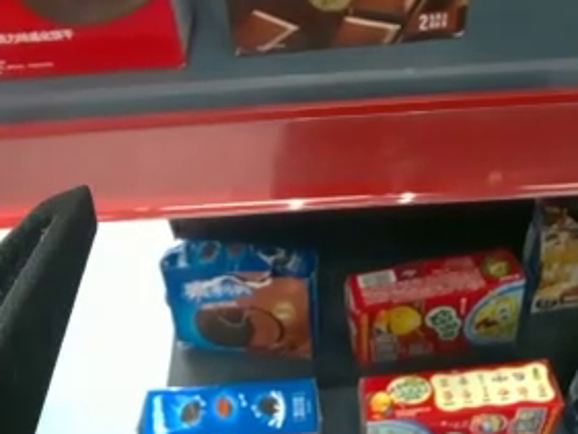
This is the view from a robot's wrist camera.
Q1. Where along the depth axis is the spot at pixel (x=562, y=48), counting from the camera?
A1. Looks like 245 mm.

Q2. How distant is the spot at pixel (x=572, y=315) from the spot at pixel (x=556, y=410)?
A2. Roughly 146 mm.

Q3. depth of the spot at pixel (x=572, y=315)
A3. Roughly 599 mm from the viewpoint.

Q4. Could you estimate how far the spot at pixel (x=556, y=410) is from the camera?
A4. 478 mm, roughly.

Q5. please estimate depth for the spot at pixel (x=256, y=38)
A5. About 252 mm from the camera.

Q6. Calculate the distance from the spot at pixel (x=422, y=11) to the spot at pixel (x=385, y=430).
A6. Roughly 331 mm.

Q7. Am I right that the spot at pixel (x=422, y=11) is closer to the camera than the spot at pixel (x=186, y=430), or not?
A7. Yes

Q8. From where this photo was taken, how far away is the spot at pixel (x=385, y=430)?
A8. 482 mm or so.

